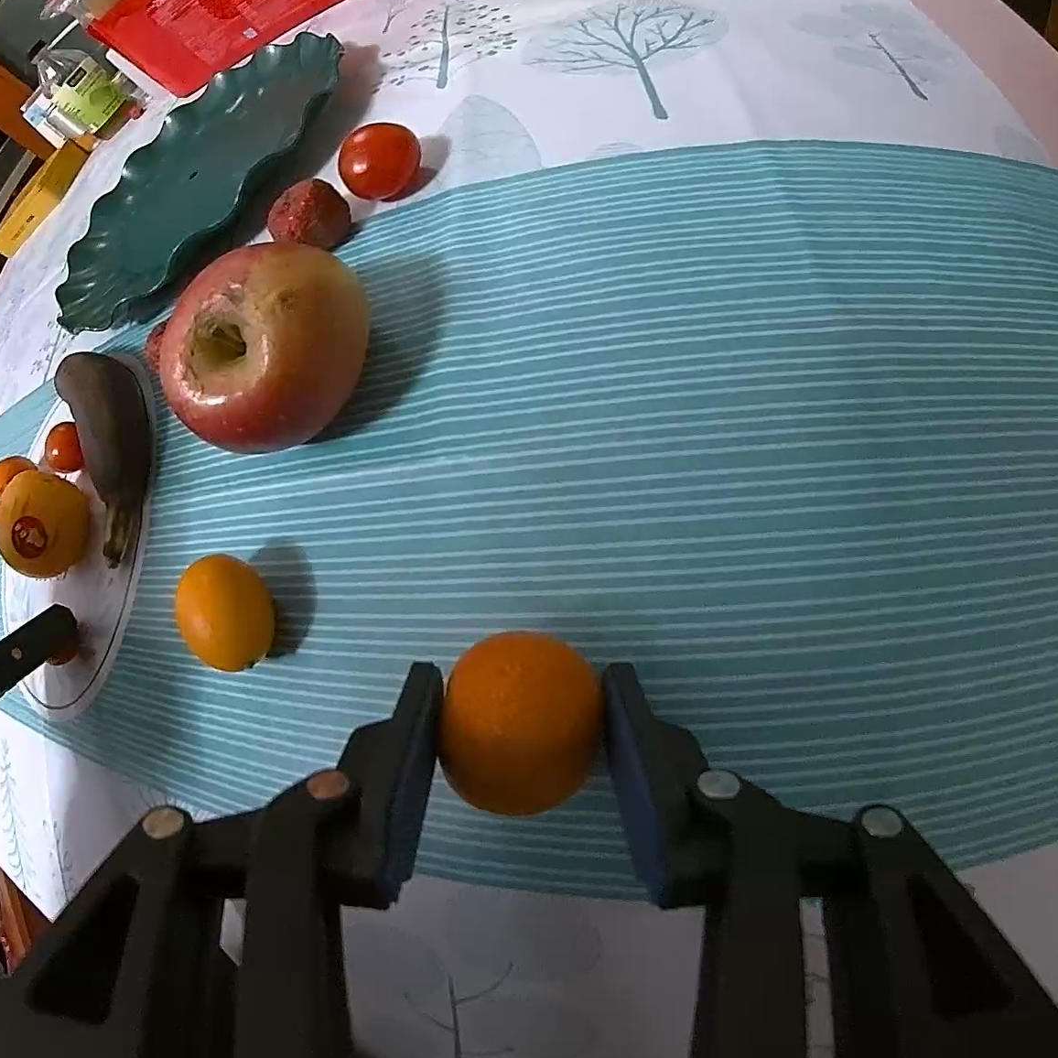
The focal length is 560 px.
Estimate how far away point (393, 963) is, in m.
0.129
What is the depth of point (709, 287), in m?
0.142
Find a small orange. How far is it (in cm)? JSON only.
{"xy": [520, 734], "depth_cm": 9.6}
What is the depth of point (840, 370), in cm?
12.6
